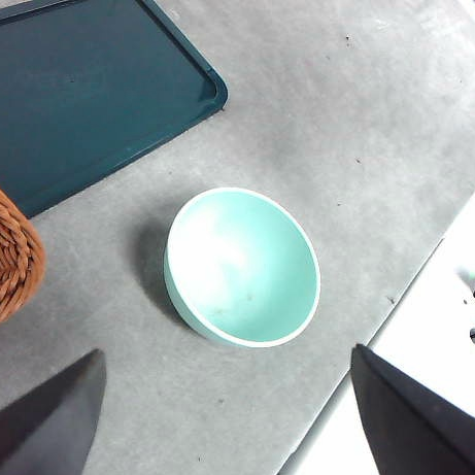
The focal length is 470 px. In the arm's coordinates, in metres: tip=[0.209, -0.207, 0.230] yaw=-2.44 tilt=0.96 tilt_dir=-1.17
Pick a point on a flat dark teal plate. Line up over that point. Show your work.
Flat dark teal plate: at (48, 93)
Going straight down, the gripper lands at: (103, 457)
Error right in the picture ~ -0.081 m
Error up in the picture ~ 0.261 m
Picture right, in the arm's axes = (cos(yaw), sin(yaw)) = (cos(-2.44), sin(-2.44)) = (-0.764, -0.645)
Picture up, in the arm's axes = (-sin(yaw), cos(yaw)) = (0.645, -0.764)
Move = error right * picture right + error up * picture up = -0.081 * (-0.764, -0.645) + 0.261 * (0.645, -0.764) = (0.230, -0.147) m
Target = tip + move = (0.209, -0.207) + (0.230, -0.147) = (0.439, -0.354) m
Distance to move = sqrt(0.230**2 + (-0.147)**2) = 0.273 m
Lined up before moving (within 0.02 m)? 0.273 >= 0.02, so no
